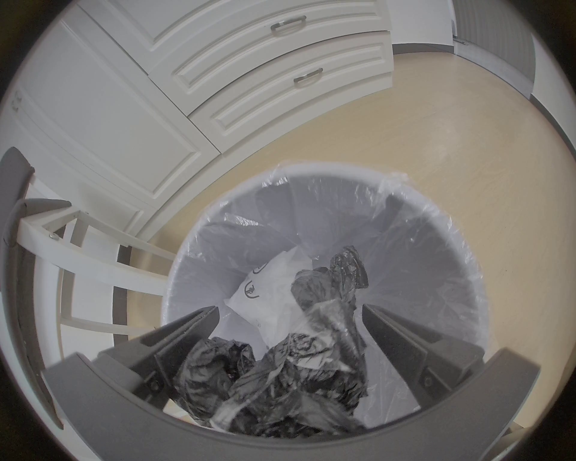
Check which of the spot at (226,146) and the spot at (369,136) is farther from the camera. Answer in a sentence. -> The spot at (226,146) is deeper.
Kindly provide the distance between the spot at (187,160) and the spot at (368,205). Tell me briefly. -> About 626 mm.
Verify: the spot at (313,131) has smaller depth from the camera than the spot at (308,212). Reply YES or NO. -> NO
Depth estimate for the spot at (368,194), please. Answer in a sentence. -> Its depth is about 88 mm.
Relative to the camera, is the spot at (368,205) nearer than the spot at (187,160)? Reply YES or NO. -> YES
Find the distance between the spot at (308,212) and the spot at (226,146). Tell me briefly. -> approx 540 mm
